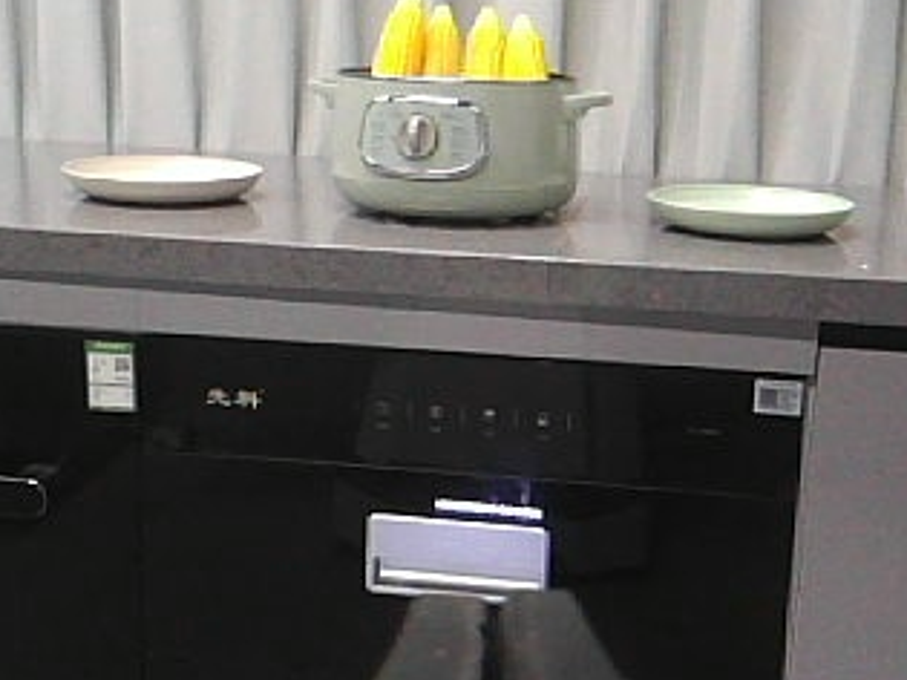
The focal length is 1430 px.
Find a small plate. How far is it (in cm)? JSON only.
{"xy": [214, 182], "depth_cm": 138.3}
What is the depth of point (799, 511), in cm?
122.8
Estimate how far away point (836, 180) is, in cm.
176.3
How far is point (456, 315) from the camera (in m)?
1.221
